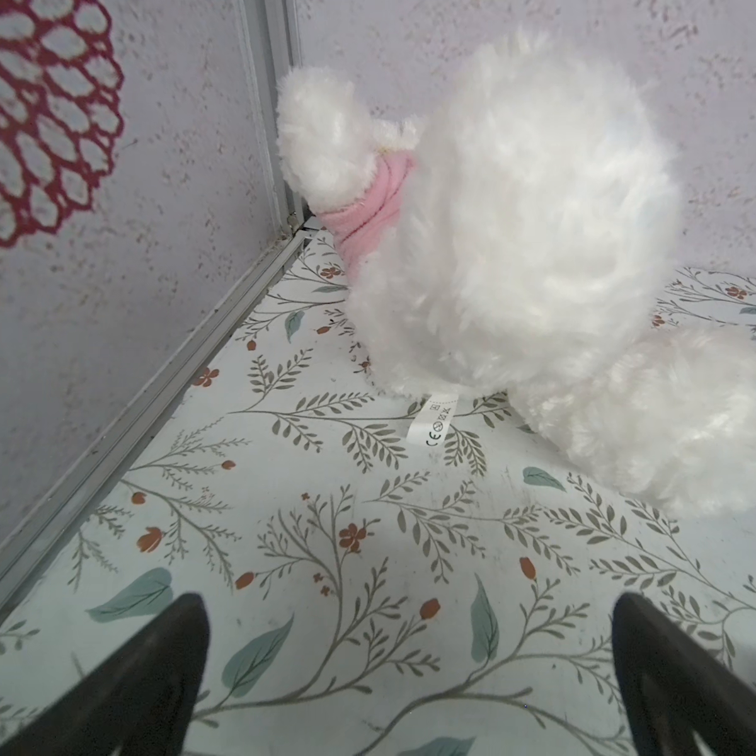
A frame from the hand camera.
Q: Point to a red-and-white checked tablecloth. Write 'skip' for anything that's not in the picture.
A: skip
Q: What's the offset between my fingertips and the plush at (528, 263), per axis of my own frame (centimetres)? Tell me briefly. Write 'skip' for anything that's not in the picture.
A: Should be 2.8 centimetres right, 6.4 centimetres up and 4.3 centimetres forward.
